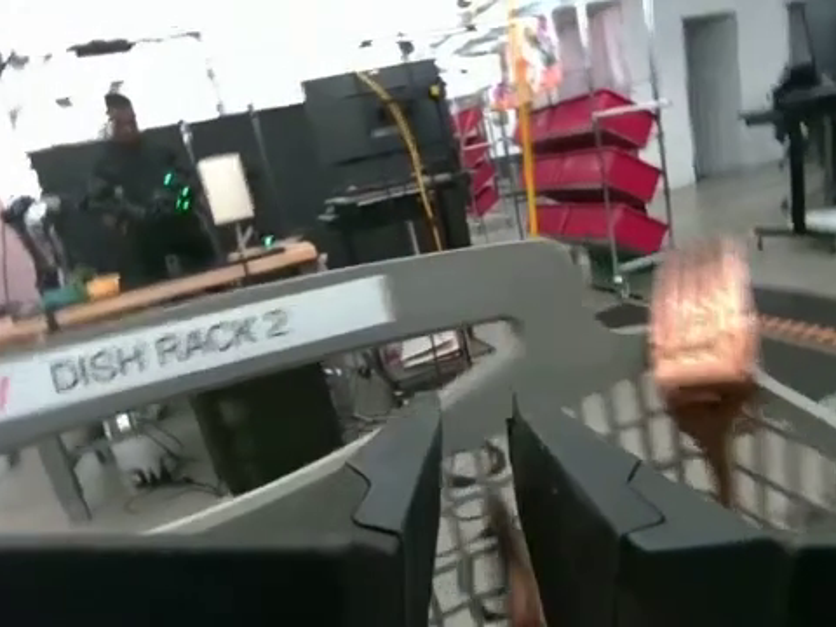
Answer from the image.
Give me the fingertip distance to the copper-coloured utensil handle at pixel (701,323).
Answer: 0.086m
